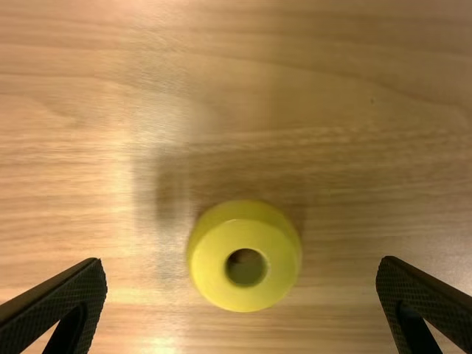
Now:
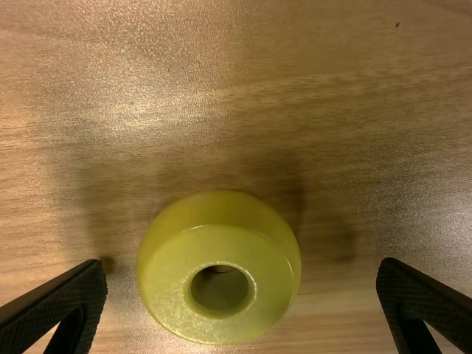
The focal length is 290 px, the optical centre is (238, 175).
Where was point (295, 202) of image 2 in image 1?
[299, 213]
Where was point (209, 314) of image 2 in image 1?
[235, 286]
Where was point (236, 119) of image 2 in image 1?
[263, 152]
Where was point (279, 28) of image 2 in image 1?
[296, 97]
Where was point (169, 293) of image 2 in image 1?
[209, 266]
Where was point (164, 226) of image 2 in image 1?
[211, 219]
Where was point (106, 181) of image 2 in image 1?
[169, 188]
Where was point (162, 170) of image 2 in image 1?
[209, 183]
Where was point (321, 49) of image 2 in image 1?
[322, 112]
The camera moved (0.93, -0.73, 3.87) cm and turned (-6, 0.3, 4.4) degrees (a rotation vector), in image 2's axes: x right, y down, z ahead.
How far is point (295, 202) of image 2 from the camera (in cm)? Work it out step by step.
In image 1: (299, 213)
Lens distortion: small
With the camera's turn undone = (299, 213) rotated by (6, -0.3, -4.4) degrees = (299, 178)
Parallax in y = 178 - 202 = -24 px
Pixels from centre = 178 - 175 = 3 px
Depth = (focal length * move down - pixels from centre * move ahead) / parallax = (290 * (-0.73) - 3 * 3.87) / (-24) = (-211.7 - 11.61) / (-24) = -223.31 / (-24) = 9.3 cm
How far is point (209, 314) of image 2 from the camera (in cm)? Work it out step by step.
In image 1: (235, 286)
Lens distortion: small
With the camera's turn undone = (235, 286) rotated by (6, -0.3, -4.4) degrees = (241, 252)
Parallax in y = 252 - 314 = -62 px
Pixels from centre = 252 - 175 = 77 px
Depth = (focal length * move down - pixels from centre * move ahead) / parallax = (290 * (-0.73) - 77 * 3.87) / (-62) = (-211.7 - 297.99) / (-62) = -509.69 / (-62) = 8.2 cm
